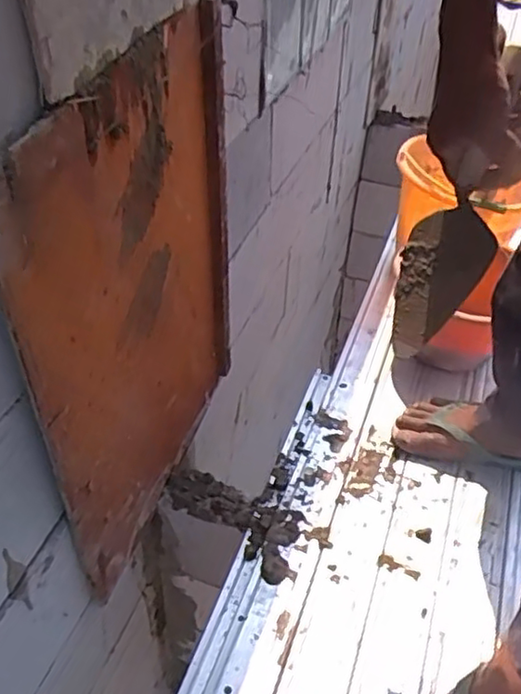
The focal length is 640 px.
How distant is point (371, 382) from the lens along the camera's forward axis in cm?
110.3

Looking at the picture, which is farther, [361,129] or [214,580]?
[361,129]

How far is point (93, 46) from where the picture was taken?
1.798ft

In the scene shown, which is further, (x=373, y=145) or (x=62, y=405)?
(x=373, y=145)

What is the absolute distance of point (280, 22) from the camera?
3.319 feet

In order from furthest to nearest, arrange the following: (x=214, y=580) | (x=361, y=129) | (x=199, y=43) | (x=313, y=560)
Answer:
1. (x=361, y=129)
2. (x=214, y=580)
3. (x=313, y=560)
4. (x=199, y=43)

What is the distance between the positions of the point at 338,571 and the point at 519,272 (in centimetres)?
43.8

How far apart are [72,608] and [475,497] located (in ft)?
1.93

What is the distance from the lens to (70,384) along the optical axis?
0.62m

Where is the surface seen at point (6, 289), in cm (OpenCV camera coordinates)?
(-19.9, -4.5, 49.6)

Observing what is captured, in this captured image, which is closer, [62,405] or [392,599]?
[62,405]

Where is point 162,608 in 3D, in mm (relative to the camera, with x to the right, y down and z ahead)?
(-188, 504, 1201)

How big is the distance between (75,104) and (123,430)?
15.40 inches

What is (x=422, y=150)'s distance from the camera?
1221 millimetres

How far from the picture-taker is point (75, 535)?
74.0cm

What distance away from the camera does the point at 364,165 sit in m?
2.05

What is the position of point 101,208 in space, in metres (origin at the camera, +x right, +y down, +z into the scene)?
(-0.153, -0.133, 0.617)

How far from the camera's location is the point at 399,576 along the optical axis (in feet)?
2.73

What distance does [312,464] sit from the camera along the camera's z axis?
3.181 ft

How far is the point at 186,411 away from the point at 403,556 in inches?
15.24

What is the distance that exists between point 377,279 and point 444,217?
2.243 feet

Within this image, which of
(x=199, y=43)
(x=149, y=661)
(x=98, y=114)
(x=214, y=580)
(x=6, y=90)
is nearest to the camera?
(x=6, y=90)

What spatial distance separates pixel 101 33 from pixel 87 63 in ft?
0.11
